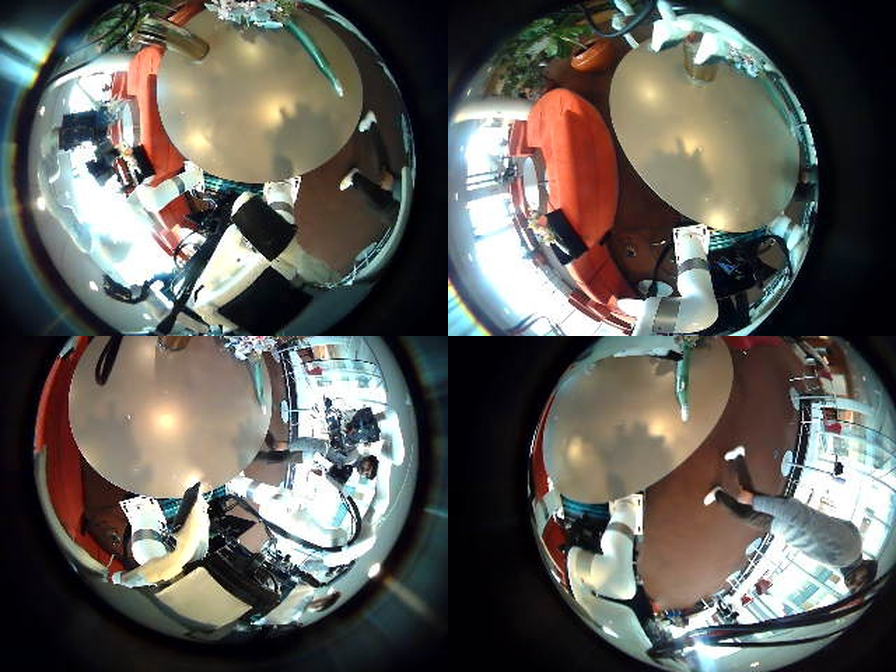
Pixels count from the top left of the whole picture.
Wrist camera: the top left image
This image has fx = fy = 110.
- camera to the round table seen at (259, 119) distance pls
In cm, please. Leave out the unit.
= 28.3
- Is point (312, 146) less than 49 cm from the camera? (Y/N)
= Y.
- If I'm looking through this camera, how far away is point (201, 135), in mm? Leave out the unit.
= 406
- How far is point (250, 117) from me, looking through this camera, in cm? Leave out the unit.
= 29.5
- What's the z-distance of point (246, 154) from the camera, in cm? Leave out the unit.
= 33.7
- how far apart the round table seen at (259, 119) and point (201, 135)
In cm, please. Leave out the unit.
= 22.9
